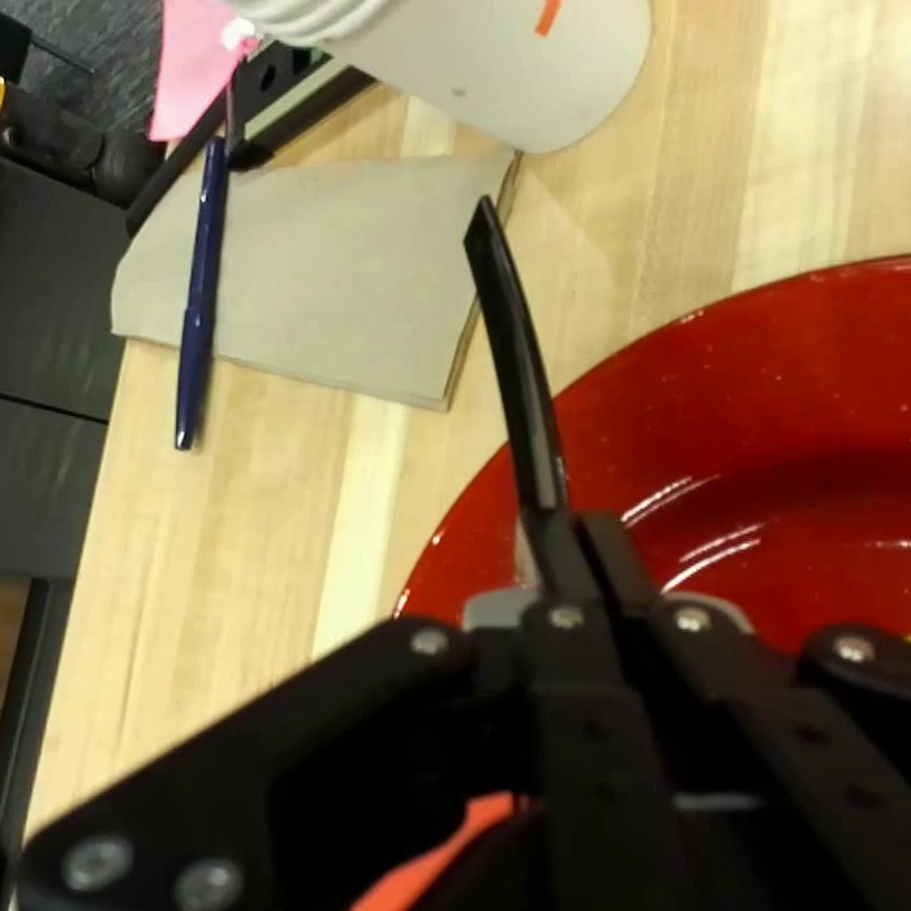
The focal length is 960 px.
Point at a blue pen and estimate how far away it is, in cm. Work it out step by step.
Pixel: (215, 173)
Opposite edges: (184, 448), (222, 139)
Span in the image = √((222 − 184)² + (448 − 139)²) = 311 px
Real span ≈ 13.9 cm
Depth = focal length × real span ÷ span in the image = 960 × 13.9 ÷ 311 = 42.9 cm
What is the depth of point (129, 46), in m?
3.271
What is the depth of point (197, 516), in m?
0.382
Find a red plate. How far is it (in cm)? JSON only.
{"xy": [910, 425], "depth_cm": 18.7}
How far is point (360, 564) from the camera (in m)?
0.308
